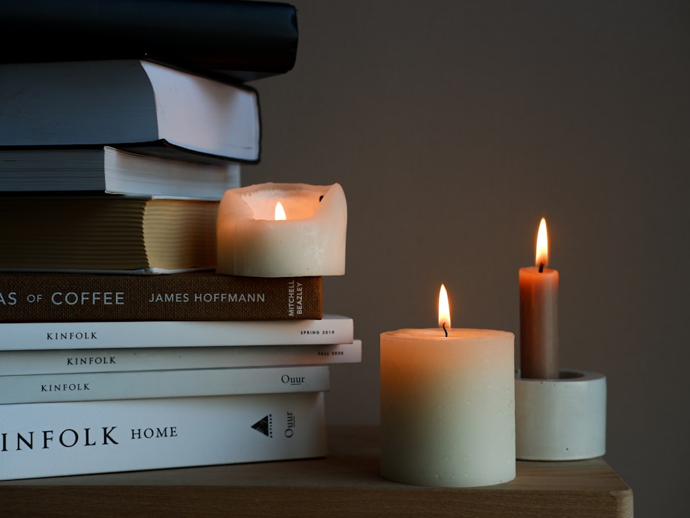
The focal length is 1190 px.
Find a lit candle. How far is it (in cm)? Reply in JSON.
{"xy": [447, 405], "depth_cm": 60.9}
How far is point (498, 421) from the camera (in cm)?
61.7
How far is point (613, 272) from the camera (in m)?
0.853
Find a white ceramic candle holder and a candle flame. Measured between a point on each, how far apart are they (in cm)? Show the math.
White ceramic candle holder: pixel (561, 416), depth ≈ 66.3 cm
Candle flame: pixel (542, 244), depth ≈ 69.6 cm
Difference in the image plane ≈ 9.6 cm
Depth difference = 69.6 - 66.3 = 3.3 cm
Straight-line distance = √(difference in the image plane² + depth difference²) = √(9.6² + 3.3²) = 10.2 cm
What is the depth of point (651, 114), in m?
0.847
